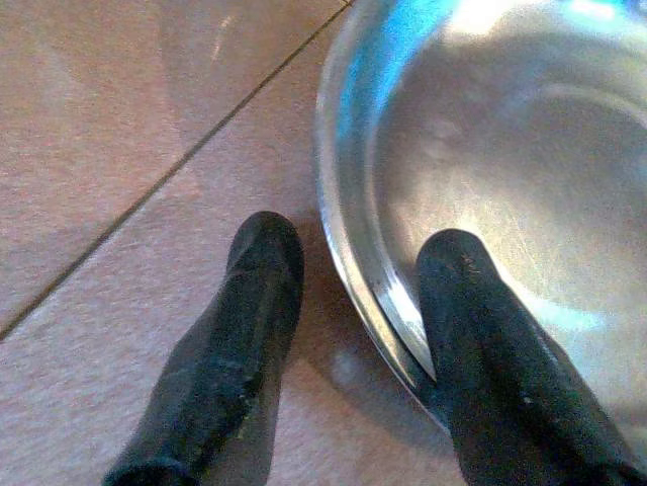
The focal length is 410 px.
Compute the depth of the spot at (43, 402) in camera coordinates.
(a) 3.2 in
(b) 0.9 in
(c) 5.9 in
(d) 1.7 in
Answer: a
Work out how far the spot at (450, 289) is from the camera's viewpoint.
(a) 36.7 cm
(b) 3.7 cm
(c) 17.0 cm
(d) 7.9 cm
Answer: d
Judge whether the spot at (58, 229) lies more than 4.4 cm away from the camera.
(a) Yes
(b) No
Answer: a
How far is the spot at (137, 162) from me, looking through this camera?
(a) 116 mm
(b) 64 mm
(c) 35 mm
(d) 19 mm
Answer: a
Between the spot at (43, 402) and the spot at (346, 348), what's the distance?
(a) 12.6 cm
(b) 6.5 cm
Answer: b
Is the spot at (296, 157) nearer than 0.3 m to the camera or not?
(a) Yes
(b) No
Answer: a
